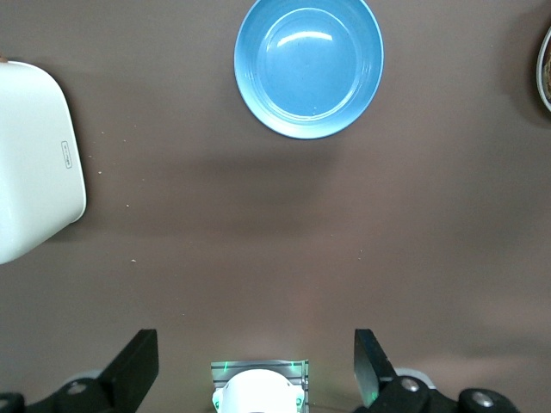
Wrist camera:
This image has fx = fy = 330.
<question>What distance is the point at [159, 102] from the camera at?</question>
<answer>Roughly 47.7 centimetres</answer>
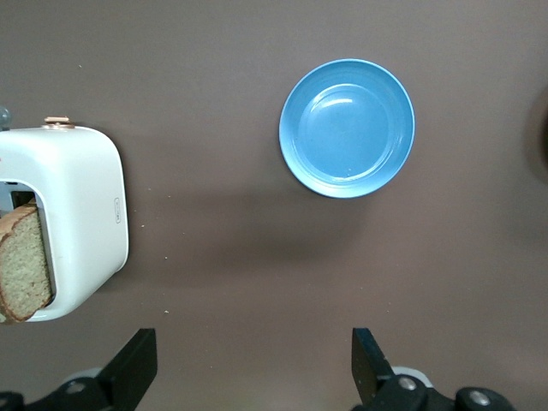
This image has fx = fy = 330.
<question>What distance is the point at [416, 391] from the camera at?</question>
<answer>Roughly 9.9 centimetres</answer>
